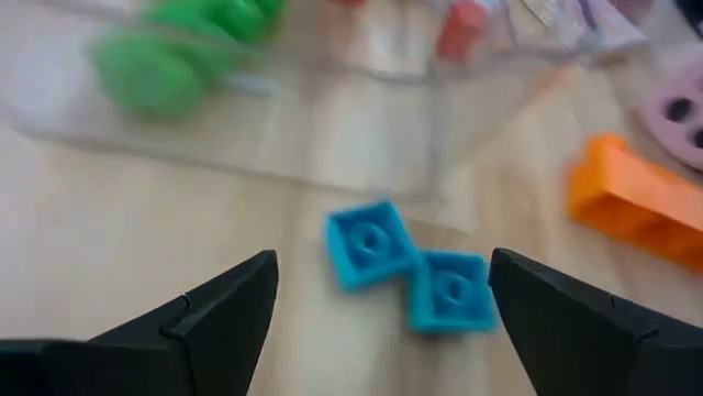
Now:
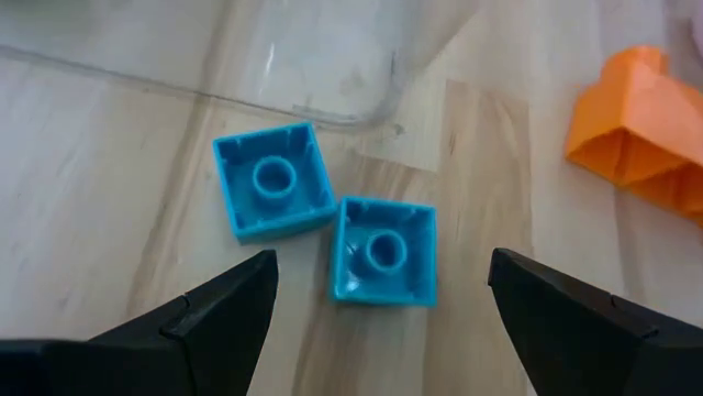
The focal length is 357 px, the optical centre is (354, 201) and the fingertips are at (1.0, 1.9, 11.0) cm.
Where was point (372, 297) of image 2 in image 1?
[445, 323]
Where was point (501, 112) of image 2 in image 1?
[514, 189]
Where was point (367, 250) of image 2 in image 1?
[441, 289]
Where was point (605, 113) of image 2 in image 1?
[591, 182]
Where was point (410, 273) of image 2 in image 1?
[474, 305]
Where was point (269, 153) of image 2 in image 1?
[365, 222]
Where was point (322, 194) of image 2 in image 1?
[401, 250]
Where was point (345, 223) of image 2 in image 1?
[424, 269]
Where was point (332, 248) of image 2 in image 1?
[411, 290]
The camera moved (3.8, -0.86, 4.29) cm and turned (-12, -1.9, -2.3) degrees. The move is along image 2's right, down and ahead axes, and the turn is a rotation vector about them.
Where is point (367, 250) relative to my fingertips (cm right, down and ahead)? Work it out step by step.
Same point in image 1: (441, 289)
Lens distortion: small
Corrected for the turn = (441, 289) rotated by (12, 1.9, 2.3) degrees = (449, 216)
Parallax in x = 449 - 367 = 82 px
Pixels from centre = 449 - 354 = 95 px
Depth = (focal length * move right - pixels from centre * move ahead) / parallax = (357 * 3.8 - 95 * 4.29) / 82 = (1356.6 - 407.55) / 82 = 949.05 / 82 = 11.6 cm
Right of the camera = (x - centre x) * depth / focal length = (367 - 354) * 11.6 / 357 = 0.4 cm
Down from the camera = (y - centre y) * depth / focal length = (250 - 201) * 11.6 / 357 = 1.6 cm
Offset = (right, down, depth) - fingertips = (0.4, 1.6, 11.6) - (1.0, 1.9, 11.0) = (-0.6, -0.3, 0.6) cm
Would closing now pinch that exact spot? maybe
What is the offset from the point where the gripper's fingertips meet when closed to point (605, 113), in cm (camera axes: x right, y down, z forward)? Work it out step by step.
Same point in image 1: (591, 182)
Lens distortion: small
Corrected for the turn = (591, 182) rotated by (12, 1.9, 2.3) degrees = (619, 114)
Parallax in x = 619 - 605 = 14 px
Pixels from centre = 619 - 354 = 265 px
Depth = (focal length * move right - pixels from centre * move ahead) / parallax = (357 * 3.8 - 265 * 4.29) / 14 = (1356.6 - 1136.85) / 14 = 219.75 / 14 = 15.7 cm
Right of the camera ~ 11.2 cm
Down from the camera ~ -3.9 cm
Offset = (right, down, depth) - fingertips = (11.2, -3.9, 15.7) - (1.0, 1.9, 11.0) = (10.2, -5.8, 4.7) cm
Would closing now pinch that exact spot? no
